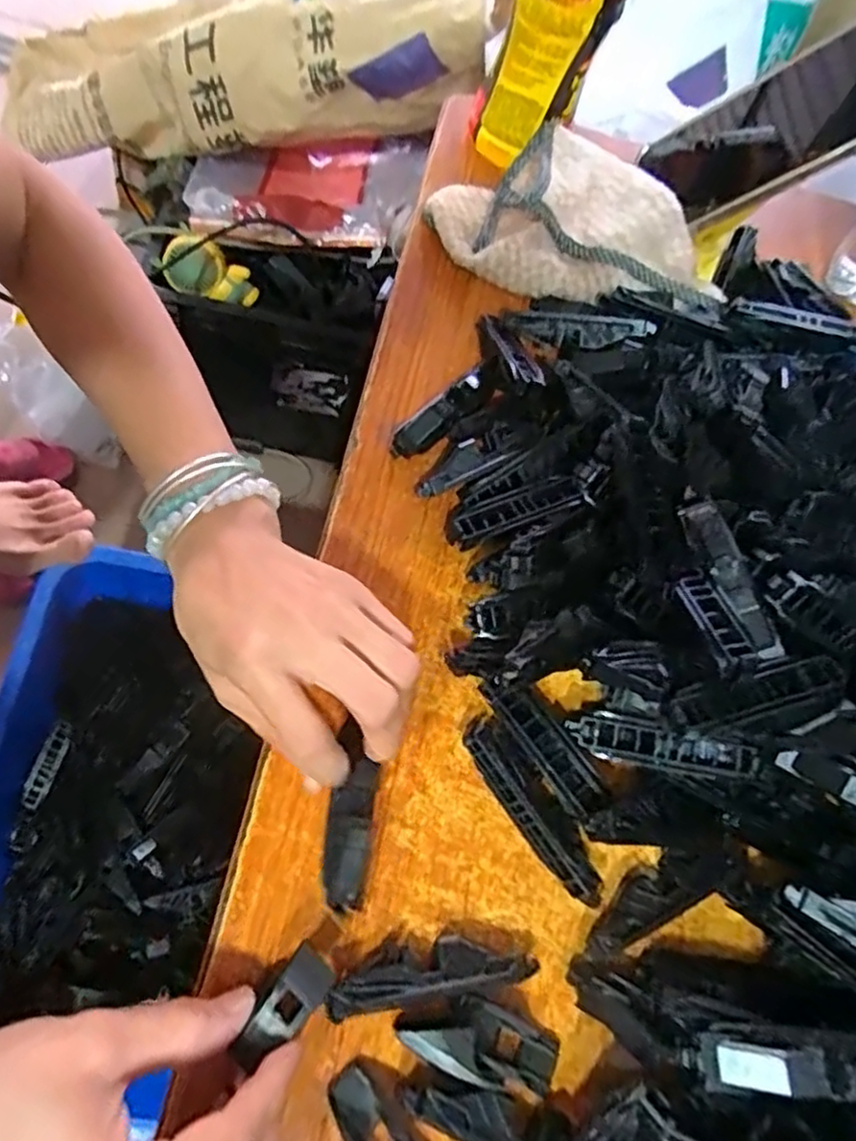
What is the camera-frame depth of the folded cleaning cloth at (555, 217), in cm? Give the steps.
Edges: (458, 184), (714, 311)
Real size across the line of sight: about 17.8 cm
Apparent size = sqrt((714 - 458)^2 + (311 - 184)^2) = 286 px
Focal length: about 680 px
Depth = focal length * real size / apparent size = 680 * 17.8 / 286 = 42.3 cm
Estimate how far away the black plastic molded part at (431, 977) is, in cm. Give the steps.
Edges: (325, 1002), (536, 960)
Real size across the line of sight: about 8.1 cm
Apparent size = sqrt((536 - 325)^2 + (1002 - 960)^2) = 215 px
Depth = focal length * real size / apparent size = 680 * 8.1 / 215 = 25.6 cm
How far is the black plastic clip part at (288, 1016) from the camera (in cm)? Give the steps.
Edges: (324, 957), (236, 1066)
Real size across the line of sight: about 5.0 cm
Apparent size = sqrt((324 - 236)^2 + (1066 - 957)^2) = 140 px
Depth = focal length * real size / apparent size = 680 * 5.0 / 140 = 24.3 cm
